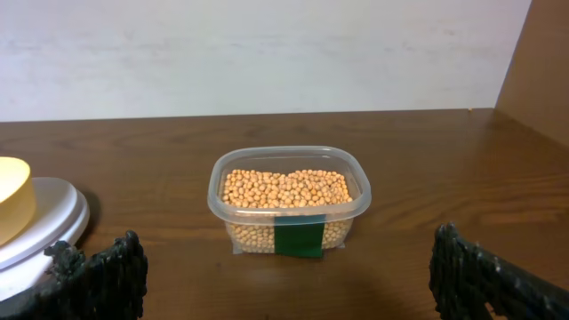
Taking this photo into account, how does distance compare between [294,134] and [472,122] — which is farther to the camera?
[472,122]

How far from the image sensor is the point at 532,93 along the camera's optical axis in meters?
0.552

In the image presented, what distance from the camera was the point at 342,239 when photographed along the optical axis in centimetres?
29.4

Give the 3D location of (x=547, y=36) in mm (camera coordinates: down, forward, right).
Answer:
(-222, 518, 480)

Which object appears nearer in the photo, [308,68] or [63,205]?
[63,205]

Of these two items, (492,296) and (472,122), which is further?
(472,122)

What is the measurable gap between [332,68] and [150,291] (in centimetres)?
48.9

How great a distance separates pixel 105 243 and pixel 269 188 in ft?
0.633

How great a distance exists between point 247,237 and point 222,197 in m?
0.046

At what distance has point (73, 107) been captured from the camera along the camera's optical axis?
574 mm

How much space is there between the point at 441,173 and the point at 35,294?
0.464m

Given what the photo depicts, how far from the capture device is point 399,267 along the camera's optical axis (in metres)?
0.287

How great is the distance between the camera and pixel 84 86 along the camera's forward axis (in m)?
0.556

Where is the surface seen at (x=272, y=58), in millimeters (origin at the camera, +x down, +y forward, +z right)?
(-194, 557, -18)

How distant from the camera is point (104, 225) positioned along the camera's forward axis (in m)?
0.340

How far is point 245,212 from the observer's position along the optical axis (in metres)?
0.255

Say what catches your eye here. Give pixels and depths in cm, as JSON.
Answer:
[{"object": "tub", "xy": [289, 233], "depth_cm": 27.1}, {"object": "brown board", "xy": [542, 61], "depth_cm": 52.9}]

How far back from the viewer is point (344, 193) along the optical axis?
306mm
